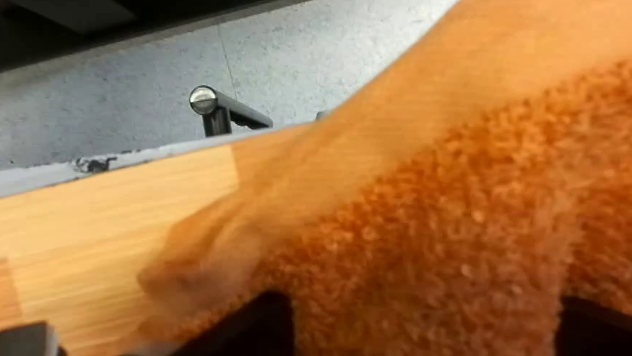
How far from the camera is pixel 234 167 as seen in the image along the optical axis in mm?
136

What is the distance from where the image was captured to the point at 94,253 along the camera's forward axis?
0.141 meters

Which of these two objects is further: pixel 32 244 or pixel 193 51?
pixel 193 51

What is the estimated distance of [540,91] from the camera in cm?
11.5

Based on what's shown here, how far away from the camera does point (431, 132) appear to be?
4.78 inches

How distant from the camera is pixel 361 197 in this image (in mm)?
125

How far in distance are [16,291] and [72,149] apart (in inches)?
27.39

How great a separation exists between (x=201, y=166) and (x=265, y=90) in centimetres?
62.4

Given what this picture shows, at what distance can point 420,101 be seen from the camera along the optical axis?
120 mm

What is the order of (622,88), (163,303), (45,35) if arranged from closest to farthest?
(622,88) < (163,303) < (45,35)

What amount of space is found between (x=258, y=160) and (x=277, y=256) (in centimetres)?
2.5

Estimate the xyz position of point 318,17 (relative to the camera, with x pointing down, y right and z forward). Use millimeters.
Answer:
(-218, 4, 737)

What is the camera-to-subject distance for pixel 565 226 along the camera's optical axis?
11.7cm

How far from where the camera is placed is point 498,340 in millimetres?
119

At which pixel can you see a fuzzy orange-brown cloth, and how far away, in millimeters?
(467, 203), 116 millimeters

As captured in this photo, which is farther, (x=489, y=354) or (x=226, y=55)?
(x=226, y=55)

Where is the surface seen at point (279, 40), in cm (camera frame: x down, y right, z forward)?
(-18.9, -5.1, 74.3)

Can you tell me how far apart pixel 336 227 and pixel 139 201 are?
53mm
